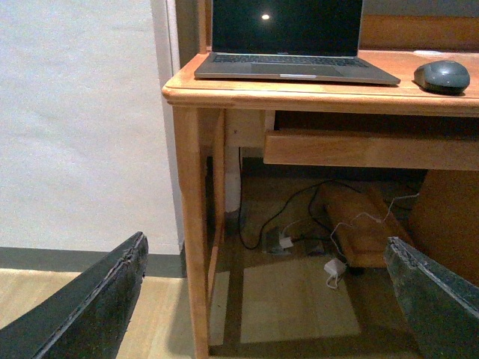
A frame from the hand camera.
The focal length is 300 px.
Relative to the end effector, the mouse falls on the right.
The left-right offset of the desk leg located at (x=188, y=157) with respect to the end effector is eighty-six millimetres left.
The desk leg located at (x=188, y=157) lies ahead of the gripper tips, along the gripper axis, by three hundred forty-three millimetres.
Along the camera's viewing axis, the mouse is four hundred two millimetres out.
